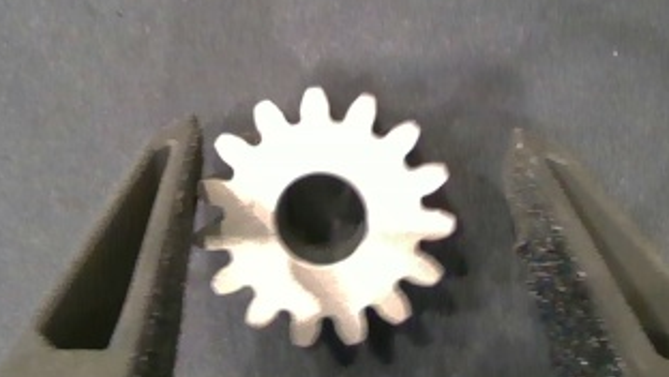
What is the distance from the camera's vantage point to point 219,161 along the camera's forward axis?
0.134 metres

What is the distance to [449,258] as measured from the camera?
0.454 ft

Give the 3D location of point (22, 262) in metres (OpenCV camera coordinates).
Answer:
(-0.063, 0.015, 0.137)

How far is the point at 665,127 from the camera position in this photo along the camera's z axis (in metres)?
0.137

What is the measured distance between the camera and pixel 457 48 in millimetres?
134

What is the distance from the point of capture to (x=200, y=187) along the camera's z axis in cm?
11.5

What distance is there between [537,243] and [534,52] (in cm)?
4.4

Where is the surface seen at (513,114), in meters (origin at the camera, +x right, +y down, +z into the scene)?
(0.034, -0.014, 0.135)

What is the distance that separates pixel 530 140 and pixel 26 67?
96 millimetres

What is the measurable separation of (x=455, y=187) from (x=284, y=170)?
3.8 cm

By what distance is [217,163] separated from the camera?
0.440ft

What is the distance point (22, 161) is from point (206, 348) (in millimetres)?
53

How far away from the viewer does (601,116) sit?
13.6 centimetres

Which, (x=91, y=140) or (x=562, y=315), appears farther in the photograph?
(x=91, y=140)

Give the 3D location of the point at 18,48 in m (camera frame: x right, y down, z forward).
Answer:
(-0.062, -0.028, 0.133)

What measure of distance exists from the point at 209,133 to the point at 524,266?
6.7 centimetres

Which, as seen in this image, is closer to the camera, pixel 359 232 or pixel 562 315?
pixel 562 315

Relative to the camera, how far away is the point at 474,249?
138 mm

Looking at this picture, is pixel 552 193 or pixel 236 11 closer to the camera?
pixel 552 193

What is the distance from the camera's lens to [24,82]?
134 millimetres

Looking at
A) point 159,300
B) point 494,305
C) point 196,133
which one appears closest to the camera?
point 159,300

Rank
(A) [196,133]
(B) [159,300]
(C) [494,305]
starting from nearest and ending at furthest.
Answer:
1. (B) [159,300]
2. (A) [196,133]
3. (C) [494,305]

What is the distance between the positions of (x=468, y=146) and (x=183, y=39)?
0.193 feet
